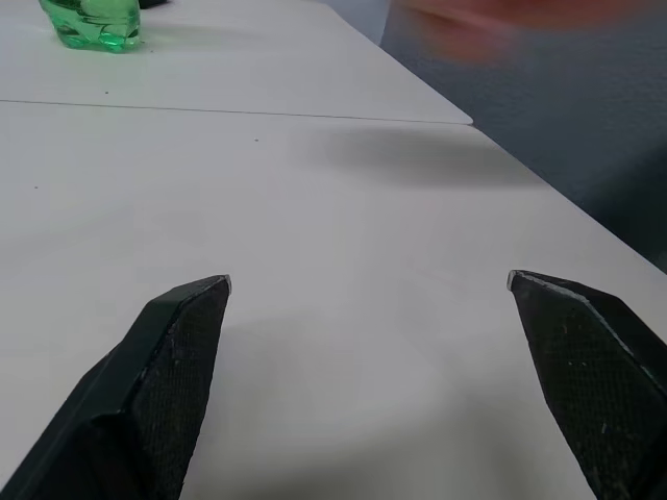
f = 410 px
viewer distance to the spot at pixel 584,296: 0.08 m.
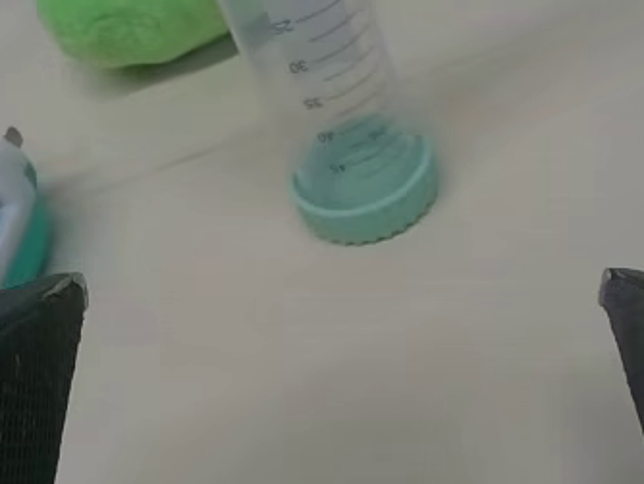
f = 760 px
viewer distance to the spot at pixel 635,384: 0.09 m.
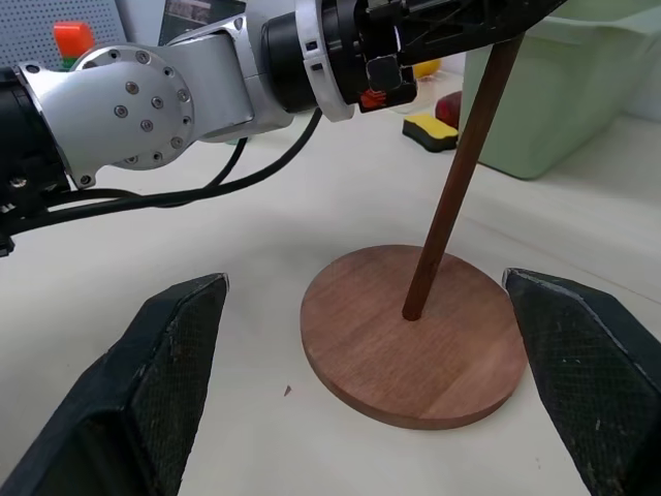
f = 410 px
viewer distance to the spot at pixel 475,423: 0.22 m.
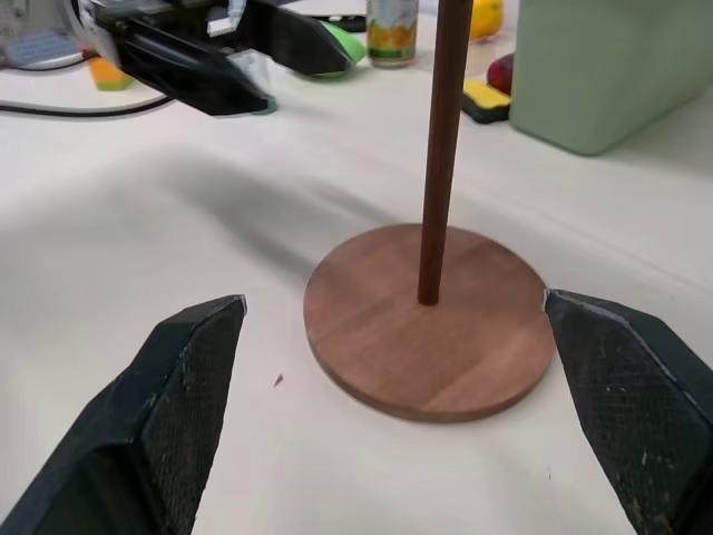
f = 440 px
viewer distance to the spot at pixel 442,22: 0.16 m.
